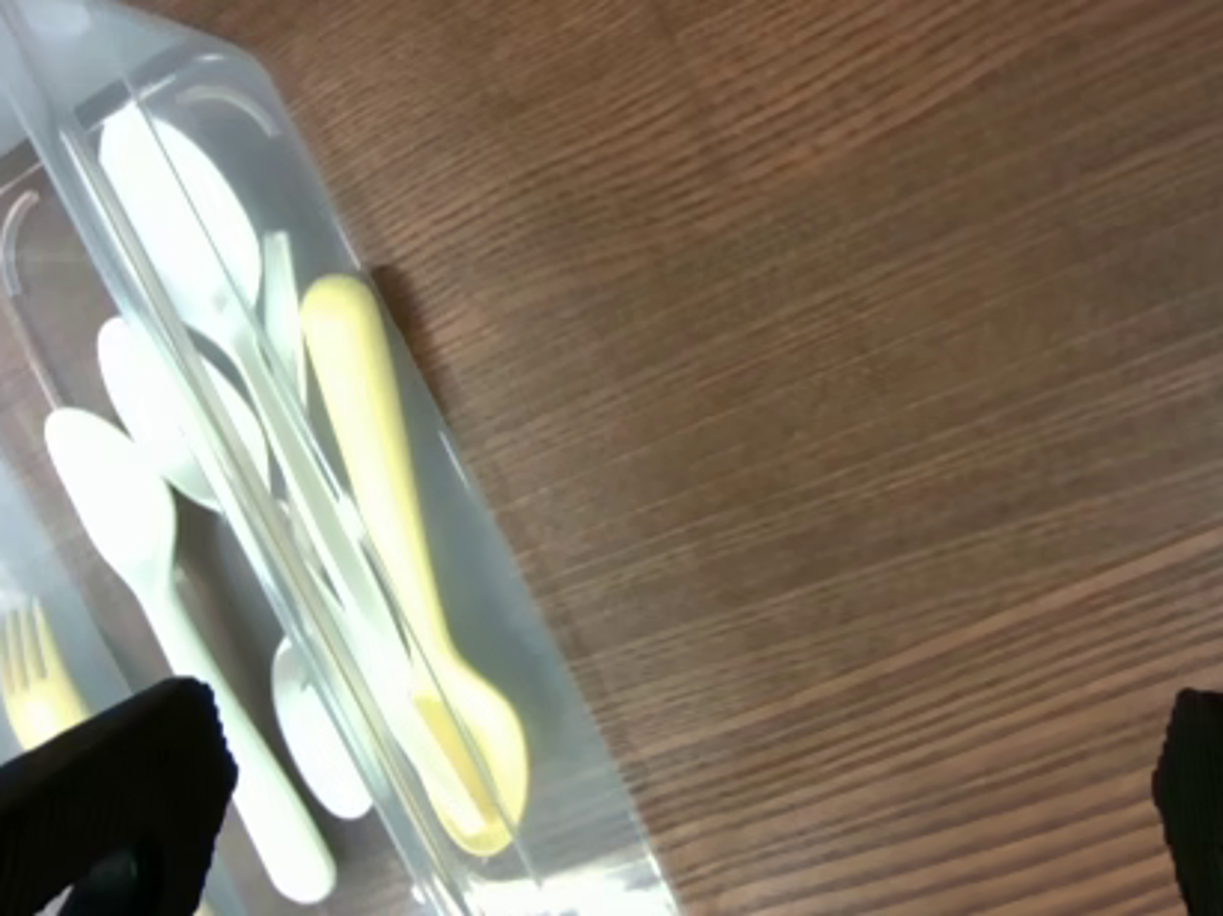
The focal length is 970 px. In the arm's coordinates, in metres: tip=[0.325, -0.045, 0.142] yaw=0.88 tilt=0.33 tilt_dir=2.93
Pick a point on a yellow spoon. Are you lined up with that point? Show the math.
Yellow spoon: at (346, 340)
Going straight down, the gripper lands at: (788, 435)
Offset right in the image: about -0.112 m
Offset up in the image: about 0.023 m
Image right, in the arm's axes = (cos(yaw), sin(yaw)) = (cos(0.88), sin(0.88)) = (0.637, 0.771)
Image up, in the arm's axes = (-sin(yaw), cos(yaw)) = (-0.771, 0.637)
Move = offset right * image right + offset up * image up = -0.112 * (0.637, 0.771) + 0.023 * (-0.771, 0.637) = (-0.089, -0.072) m
Target = tip + move = (0.325, -0.045) + (-0.089, -0.072) = (0.236, -0.117) m
Distance to move = sqrt((-0.089)^2 + (-0.072)^2) = 0.114 m
Lined up (within 0.02 m)? 0.114 >= 0.02, so no
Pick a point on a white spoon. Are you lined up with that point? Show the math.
White spoon: at (120, 498)
Going straight down, the gripper lands at: (788, 435)
Offset right in the image: about -0.183 m
Offset up in the image: about -0.023 m
Image right, in the arm's axes = (cos(yaw), sin(yaw)) = (cos(0.88), sin(0.88)) = (0.637, 0.771)
Image up, in the arm's axes = (-sin(yaw), cos(yaw)) = (-0.771, 0.637)
Move = offset right * image right + offset up * image up = -0.183 * (0.637, 0.771) + (-0.023) * (-0.771, 0.637) = (-0.099, -0.156) m
Target = tip + move = (0.325, -0.045) + (-0.099, -0.156) = (0.226, -0.201) m
Distance to move = sqrt((-0.099)^2 + (-0.156)^2) = 0.185 m
Lined up (within 0.02 m)? 0.185 >= 0.02, so no
